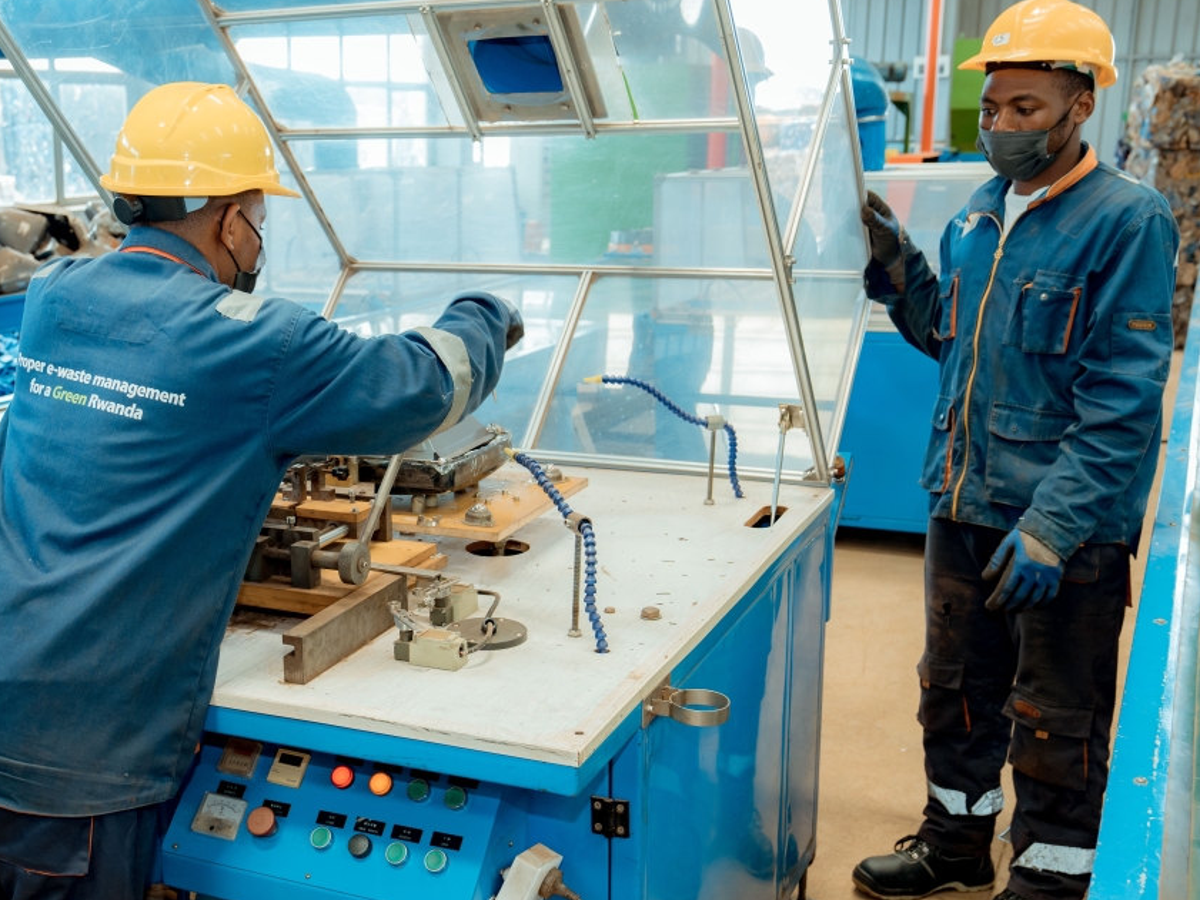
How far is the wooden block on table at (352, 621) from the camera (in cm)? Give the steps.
Edge pixels: (283, 666), (407, 582)
True span ≈ 18.2 cm
Span in the image = √((407 − 283)² + (666 − 582)²) = 150 px
Focal length ≈ 1250 px
Distance = focal length × true span ÷ span in the image = 1250 × 18.2 ÷ 150 = 151.7 cm
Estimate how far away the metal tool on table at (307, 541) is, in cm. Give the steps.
Edge pixels: (245, 579), (401, 456)
True span ≈ 26.4 cm
Span in the image = √((401 − 245)² + (579 − 456)²) = 199 px
Distance = focal length × true span ÷ span in the image = 1250 × 26.4 ÷ 199 = 165.8 cm
